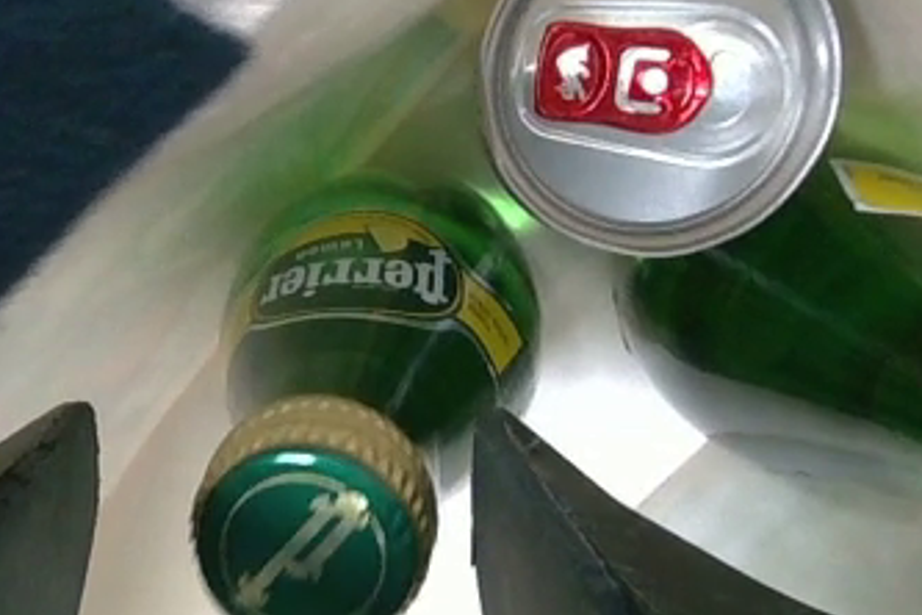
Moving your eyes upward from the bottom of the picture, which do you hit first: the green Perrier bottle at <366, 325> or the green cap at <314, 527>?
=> The green cap.
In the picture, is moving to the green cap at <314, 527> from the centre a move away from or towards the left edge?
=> Towards.
